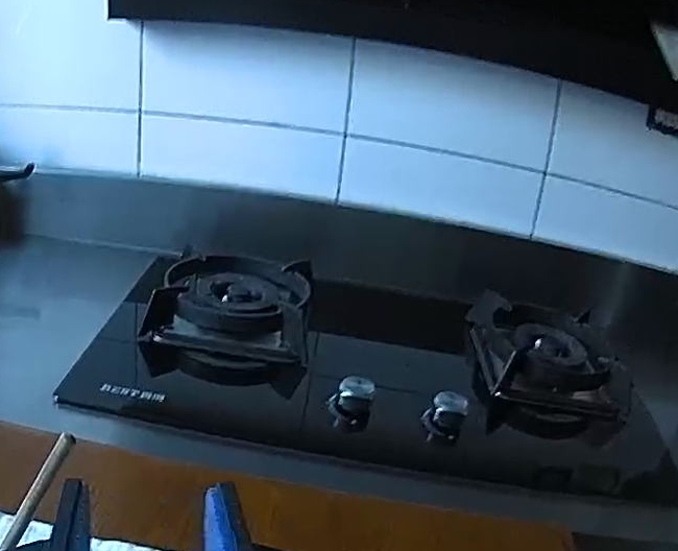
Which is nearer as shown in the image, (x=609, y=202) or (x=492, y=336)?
(x=492, y=336)

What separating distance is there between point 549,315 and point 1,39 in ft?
3.205

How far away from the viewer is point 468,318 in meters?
0.939

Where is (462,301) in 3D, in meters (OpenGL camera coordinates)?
(0.206, -0.038, -1.050)

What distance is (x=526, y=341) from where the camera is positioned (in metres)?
0.830

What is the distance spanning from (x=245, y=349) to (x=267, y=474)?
20.2 centimetres

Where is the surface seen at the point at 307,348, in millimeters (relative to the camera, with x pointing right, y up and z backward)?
(-40, -93, -826)

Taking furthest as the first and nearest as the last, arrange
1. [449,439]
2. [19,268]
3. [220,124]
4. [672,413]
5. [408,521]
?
[220,124] → [19,268] → [672,413] → [449,439] → [408,521]

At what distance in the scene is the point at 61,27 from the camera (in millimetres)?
927

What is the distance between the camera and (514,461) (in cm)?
67.7

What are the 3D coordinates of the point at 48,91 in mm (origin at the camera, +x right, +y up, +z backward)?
(-466, 321, -968)

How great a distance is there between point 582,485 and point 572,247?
0.471 meters

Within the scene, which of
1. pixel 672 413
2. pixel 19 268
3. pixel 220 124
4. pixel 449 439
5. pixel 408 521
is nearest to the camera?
pixel 408 521

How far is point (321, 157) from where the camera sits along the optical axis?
100.9 centimetres

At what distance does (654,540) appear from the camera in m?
0.592

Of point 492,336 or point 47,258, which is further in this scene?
point 47,258

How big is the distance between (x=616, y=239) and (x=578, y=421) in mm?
392

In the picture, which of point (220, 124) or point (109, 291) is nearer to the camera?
point (109, 291)

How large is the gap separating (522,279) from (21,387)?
2.544 feet

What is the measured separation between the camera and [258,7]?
2.842 feet

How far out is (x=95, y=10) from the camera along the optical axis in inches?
36.21

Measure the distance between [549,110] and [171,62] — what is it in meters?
0.597

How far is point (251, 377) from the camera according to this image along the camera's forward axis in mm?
738
